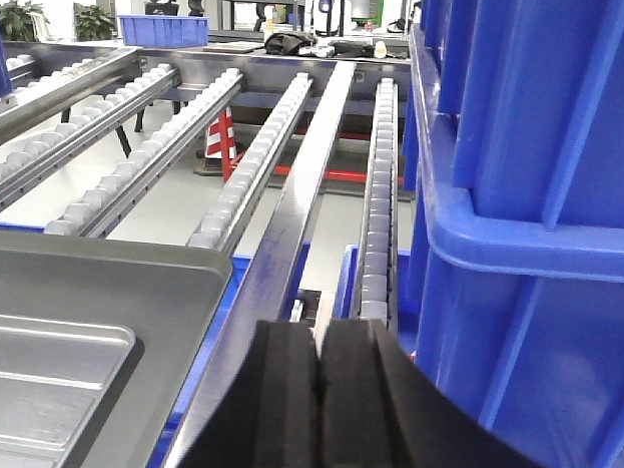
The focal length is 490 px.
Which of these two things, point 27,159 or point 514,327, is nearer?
point 514,327

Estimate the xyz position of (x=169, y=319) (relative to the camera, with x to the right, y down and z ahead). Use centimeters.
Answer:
(-10.7, 6.4, 37.5)

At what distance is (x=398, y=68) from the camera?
1.169 meters

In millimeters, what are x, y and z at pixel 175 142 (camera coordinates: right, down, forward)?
(-215, -145, 783)

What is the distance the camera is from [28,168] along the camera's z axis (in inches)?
26.16

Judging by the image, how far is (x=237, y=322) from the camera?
0.376m

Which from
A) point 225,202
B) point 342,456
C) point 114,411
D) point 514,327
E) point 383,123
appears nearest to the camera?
point 342,456

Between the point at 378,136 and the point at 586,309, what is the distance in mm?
662

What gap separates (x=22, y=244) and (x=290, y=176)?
29.3 cm

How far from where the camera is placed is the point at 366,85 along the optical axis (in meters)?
1.172

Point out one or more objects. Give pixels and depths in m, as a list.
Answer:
- silver tray (74,327): 0.374 m

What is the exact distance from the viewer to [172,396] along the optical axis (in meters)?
0.312

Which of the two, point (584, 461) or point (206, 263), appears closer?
point (584, 461)

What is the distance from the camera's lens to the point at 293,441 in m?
0.073

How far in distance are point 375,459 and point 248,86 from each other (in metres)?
1.207

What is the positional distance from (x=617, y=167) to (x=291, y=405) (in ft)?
0.550

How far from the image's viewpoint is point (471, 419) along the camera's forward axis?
7.6 cm

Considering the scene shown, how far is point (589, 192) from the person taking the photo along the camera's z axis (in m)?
0.193
